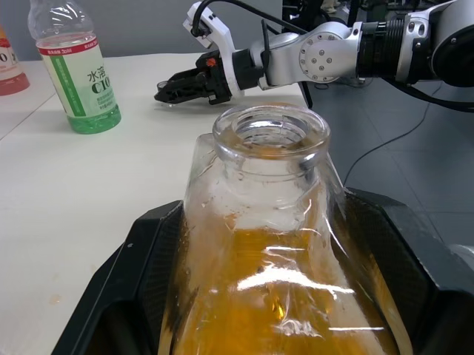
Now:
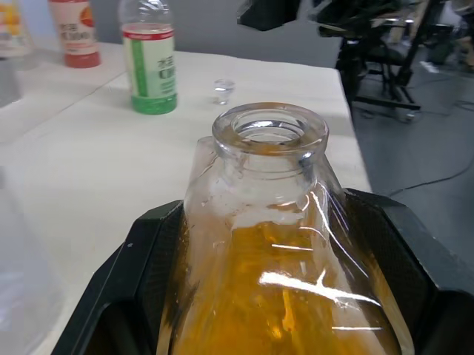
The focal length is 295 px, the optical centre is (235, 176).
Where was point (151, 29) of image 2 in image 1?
[72, 41]
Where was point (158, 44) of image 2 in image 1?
[82, 55]
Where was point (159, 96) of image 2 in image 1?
[98, 112]
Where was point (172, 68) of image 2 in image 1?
[106, 79]
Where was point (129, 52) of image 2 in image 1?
[52, 70]
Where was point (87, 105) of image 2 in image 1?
[19, 136]
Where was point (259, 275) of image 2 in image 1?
moved
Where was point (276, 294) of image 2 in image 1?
moved
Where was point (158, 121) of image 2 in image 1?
[103, 139]
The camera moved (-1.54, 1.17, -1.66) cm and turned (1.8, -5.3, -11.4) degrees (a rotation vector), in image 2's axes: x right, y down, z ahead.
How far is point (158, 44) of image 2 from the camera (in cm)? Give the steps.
In image 1: (82, 55)
Lens distortion: small
Corrected for the turn = (82, 55) rotated by (-1.8, 5.3, 11.4) degrees = (141, 46)
Disparity in x = 141 - 158 = -17 px
Pixels from centre = 141 - 235 = -94 px
Depth = (focal length · move right - pixels from centre · move ahead) / disparity = (295 · (-1.54) - (-94) · (-1.66)) / (-17) = (-454.3 - 156.04) / (-17) = -610.34 / (-17) = 35.9 cm
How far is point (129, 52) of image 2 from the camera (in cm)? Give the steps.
In image 1: (52, 70)
Lens distortion: small
Corrected for the turn = (52, 70) rotated by (-1.8, 5.3, 11.4) degrees = (111, 56)
Disparity in x = 111 - 129 = -18 px
Pixels from centre = 111 - 235 = -124 px
Depth = (focal length · move right - pixels from centre · move ahead) / disparity = (295 · (-1.54) - (-124) · (-1.66)) / (-18) = (-454.3 - 205.84) / (-18) = -660.14 / (-18) = 36.7 cm
